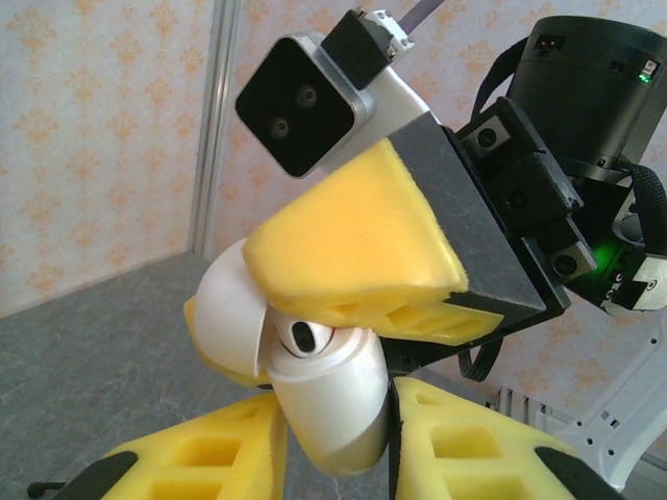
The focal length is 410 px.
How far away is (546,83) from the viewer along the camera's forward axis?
172mm

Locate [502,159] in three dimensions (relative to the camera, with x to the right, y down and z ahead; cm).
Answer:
(5.4, -2.8, 12.6)

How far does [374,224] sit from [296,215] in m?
0.014

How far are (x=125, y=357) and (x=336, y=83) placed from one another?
59.2cm

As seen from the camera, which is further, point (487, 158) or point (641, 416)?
point (641, 416)

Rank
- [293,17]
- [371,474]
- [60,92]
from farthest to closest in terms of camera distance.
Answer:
[293,17], [60,92], [371,474]

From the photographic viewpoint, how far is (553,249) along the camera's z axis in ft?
0.394

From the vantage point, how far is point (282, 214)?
7.5 centimetres

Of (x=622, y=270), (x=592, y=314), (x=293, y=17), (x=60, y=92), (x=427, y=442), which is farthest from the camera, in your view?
(x=293, y=17)

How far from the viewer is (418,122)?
0.093 meters

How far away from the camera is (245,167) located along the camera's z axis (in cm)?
88.1

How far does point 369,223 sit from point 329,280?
0.013 meters

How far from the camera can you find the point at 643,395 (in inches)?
14.97

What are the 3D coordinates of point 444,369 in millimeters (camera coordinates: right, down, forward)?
(227, 231, 798)

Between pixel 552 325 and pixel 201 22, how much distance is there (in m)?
0.839

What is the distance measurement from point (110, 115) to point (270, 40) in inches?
12.72

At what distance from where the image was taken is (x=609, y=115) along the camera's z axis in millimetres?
166

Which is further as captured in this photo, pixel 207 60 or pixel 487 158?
pixel 207 60

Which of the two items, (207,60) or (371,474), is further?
(207,60)

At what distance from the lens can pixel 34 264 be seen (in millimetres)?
651

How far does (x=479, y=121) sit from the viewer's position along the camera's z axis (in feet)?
0.424

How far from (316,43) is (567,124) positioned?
10.9cm

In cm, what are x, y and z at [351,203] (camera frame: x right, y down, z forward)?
(0.4, -0.9, 7.4)
